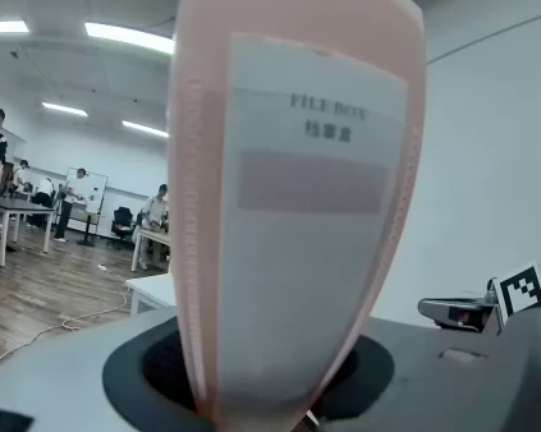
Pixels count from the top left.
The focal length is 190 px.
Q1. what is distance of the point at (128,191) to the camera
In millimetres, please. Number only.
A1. 4627

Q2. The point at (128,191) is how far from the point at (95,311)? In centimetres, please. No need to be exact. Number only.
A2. 423

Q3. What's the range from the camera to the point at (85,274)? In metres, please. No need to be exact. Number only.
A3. 2.12

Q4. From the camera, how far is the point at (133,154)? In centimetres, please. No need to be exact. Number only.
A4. 458

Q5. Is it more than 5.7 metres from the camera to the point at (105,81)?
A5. No.

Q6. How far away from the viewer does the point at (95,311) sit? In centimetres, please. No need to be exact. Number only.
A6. 147

